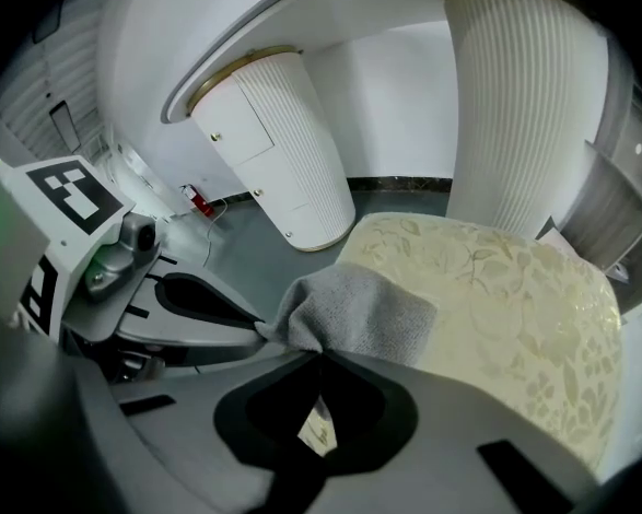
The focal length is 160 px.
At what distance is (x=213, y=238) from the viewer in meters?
1.367

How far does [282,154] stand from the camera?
0.439 meters

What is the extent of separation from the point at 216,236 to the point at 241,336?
5.207 feet

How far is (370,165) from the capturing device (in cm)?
78.4

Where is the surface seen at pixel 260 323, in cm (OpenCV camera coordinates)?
(-4.7, 5.1, 11.9)

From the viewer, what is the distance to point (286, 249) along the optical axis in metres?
0.880

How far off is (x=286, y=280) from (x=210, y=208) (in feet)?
5.708

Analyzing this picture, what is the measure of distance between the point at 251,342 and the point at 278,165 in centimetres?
49.8

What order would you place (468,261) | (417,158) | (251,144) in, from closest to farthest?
(468,261) → (251,144) → (417,158)

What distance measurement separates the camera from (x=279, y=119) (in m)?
0.367

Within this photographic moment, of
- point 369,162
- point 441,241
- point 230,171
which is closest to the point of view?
point 441,241

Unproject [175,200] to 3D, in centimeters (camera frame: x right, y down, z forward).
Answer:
(-240.2, -96.2, 215.3)

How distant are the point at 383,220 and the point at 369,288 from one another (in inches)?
3.38

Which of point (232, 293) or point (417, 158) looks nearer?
point (232, 293)

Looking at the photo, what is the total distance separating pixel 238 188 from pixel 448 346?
1.680 metres

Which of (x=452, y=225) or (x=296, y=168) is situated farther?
(x=296, y=168)

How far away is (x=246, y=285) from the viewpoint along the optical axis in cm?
84.2

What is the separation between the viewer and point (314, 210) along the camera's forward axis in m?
0.610

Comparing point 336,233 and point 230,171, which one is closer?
point 336,233

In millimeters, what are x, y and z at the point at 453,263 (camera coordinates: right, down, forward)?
(109, 4, 114)

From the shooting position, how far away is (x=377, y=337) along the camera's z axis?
0.110 m

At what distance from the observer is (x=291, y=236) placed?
732 mm

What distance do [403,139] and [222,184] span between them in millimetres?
1533
